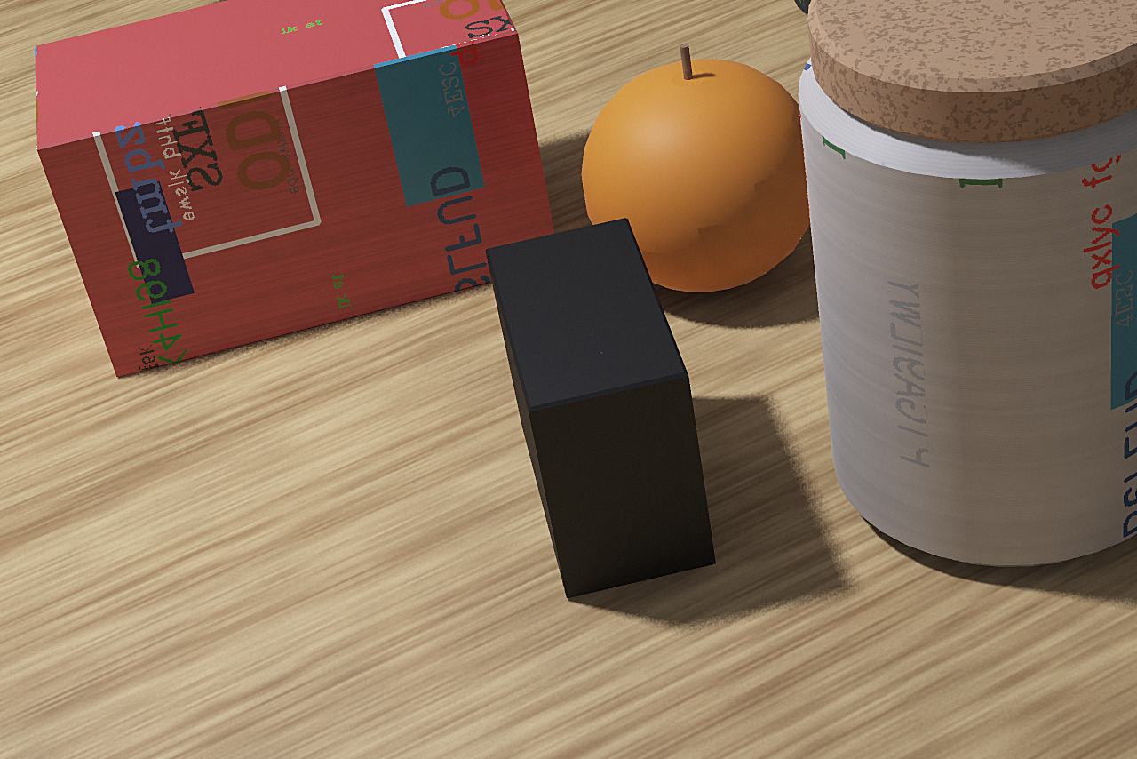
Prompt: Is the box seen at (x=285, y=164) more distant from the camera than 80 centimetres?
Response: No.

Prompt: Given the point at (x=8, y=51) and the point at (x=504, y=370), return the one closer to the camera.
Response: The point at (x=504, y=370).

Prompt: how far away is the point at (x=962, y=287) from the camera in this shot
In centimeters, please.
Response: 43.0 centimetres.

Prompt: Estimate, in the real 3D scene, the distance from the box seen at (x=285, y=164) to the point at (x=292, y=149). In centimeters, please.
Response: 0.5 centimetres.

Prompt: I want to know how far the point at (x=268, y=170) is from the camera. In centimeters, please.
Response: 57.6 centimetres.

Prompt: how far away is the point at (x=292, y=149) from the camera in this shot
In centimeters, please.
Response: 57.5 centimetres.

